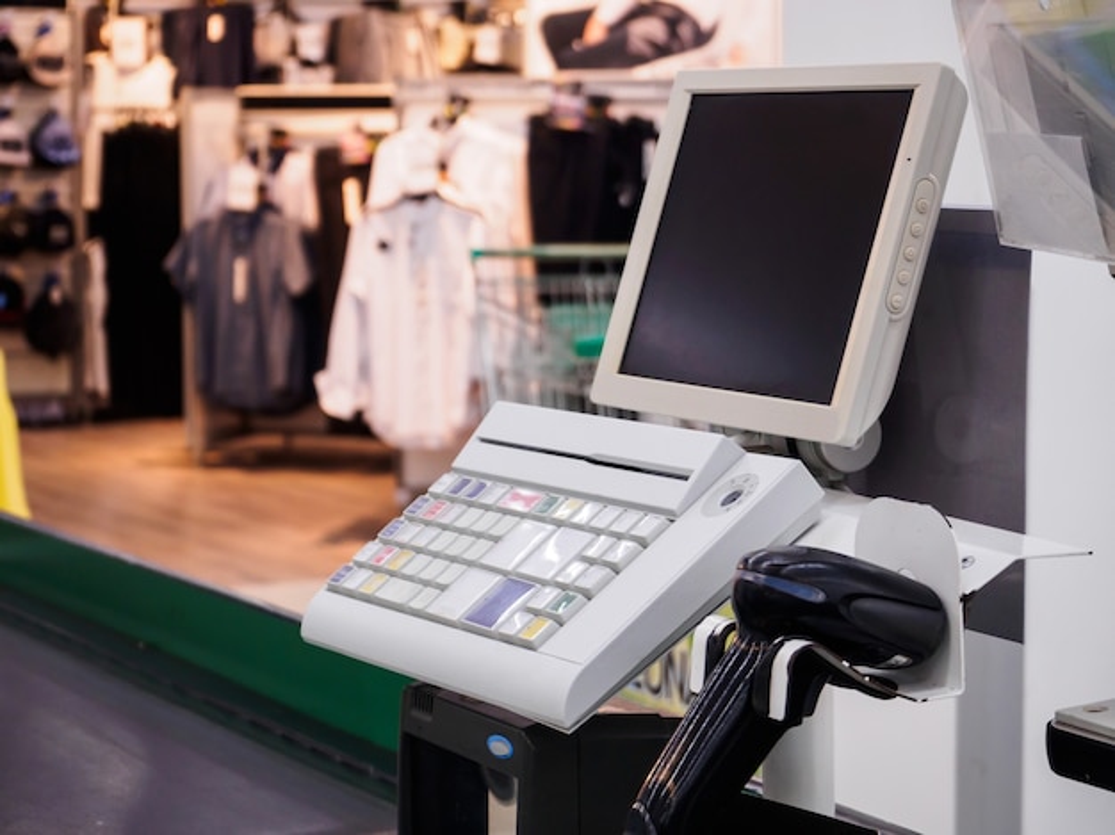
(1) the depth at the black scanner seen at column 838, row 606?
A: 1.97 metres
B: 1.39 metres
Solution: A: 1.97 metres
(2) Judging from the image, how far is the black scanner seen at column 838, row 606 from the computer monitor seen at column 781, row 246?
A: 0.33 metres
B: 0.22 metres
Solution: A: 0.33 metres
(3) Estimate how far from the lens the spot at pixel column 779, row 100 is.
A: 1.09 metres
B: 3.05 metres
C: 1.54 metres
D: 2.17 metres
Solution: D: 2.17 metres
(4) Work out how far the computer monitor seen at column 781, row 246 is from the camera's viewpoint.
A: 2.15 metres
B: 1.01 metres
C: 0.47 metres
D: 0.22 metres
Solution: A: 2.15 metres
